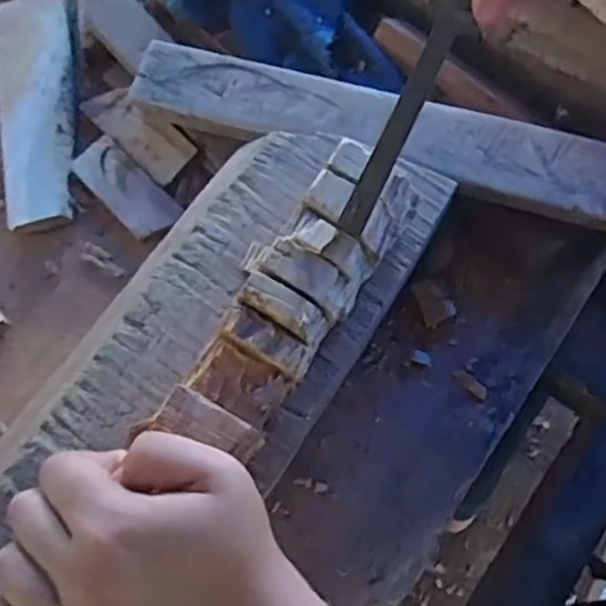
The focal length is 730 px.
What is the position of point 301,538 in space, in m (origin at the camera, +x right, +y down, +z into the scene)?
(-0.001, 0.133, 0.412)

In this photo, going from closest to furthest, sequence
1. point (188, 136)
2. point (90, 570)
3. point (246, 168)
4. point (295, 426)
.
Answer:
point (90, 570) → point (295, 426) → point (246, 168) → point (188, 136)

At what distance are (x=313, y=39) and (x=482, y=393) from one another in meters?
0.25

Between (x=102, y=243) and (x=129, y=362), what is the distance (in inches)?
5.65

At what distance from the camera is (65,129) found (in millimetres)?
505

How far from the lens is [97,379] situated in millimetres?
361

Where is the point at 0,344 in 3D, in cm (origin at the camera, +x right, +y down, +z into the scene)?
(-18.6, 2.6, 45.8)

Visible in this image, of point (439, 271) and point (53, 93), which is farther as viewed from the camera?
point (53, 93)

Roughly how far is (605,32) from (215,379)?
0.31 m

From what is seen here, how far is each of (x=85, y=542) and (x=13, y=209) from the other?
27.4cm

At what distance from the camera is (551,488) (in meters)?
0.46

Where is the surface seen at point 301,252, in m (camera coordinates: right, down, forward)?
(-0.001, -0.024, 0.346)

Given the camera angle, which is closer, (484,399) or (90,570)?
(90,570)

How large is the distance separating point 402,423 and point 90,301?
0.688 ft

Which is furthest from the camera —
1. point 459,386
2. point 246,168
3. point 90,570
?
point 459,386

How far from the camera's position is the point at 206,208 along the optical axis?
15.65 inches

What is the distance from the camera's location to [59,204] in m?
0.47

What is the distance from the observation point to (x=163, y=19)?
52.8 cm

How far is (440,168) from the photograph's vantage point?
1.433 ft

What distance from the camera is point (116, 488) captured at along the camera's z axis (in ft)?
0.93

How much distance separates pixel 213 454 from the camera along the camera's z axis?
0.981 feet

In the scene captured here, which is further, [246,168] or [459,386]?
[459,386]

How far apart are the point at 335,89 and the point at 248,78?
58 millimetres
